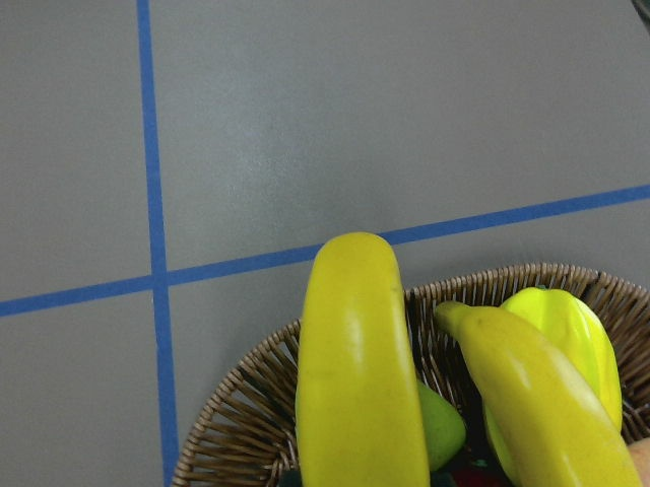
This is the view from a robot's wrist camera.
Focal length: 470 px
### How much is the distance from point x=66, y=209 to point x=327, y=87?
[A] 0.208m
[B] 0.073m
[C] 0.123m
A

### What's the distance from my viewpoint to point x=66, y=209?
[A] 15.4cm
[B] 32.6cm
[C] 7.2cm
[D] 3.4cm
B

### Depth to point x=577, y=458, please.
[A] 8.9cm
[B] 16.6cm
B

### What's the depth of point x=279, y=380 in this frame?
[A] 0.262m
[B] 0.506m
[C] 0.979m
A

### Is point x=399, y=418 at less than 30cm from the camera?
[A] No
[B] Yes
B

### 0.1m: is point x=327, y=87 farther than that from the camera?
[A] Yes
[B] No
A

